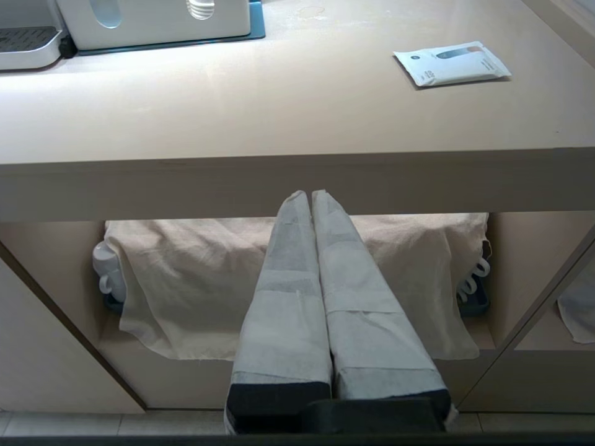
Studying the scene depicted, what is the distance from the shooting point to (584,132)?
451 mm

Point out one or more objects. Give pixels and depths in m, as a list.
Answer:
- counter (250, 124): 0.477 m

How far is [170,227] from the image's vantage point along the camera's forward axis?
2.561ft

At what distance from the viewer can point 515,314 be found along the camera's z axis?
0.748 meters

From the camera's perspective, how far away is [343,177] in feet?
1.502

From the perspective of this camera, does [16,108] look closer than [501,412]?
Yes

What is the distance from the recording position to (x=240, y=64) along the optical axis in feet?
1.922

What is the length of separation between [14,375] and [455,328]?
0.988 m

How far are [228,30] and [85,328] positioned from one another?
0.621 metres

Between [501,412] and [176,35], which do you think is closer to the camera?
[176,35]

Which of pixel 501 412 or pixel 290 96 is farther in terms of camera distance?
pixel 501 412

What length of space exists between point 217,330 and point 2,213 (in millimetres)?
456

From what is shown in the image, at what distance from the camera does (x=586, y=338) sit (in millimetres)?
829

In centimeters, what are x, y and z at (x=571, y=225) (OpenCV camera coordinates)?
(38.4, 0.3, 58.8)

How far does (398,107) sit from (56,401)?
3.674 feet

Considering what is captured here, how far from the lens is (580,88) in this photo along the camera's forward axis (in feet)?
1.681

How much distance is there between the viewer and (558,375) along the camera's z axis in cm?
90.3

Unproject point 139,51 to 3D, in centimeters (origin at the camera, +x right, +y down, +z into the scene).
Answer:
(-25.1, -27.1, 62.7)
